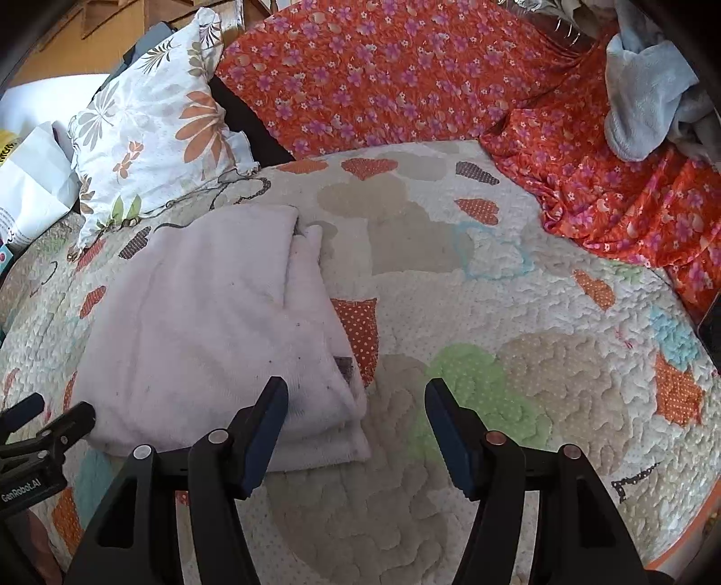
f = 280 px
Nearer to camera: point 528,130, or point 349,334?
Point 349,334 is closest.

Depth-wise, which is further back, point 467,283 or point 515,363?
Point 467,283, I'd say.

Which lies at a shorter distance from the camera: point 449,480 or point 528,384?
Should be point 449,480.

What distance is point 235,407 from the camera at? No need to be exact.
I'd estimate 112 millimetres.

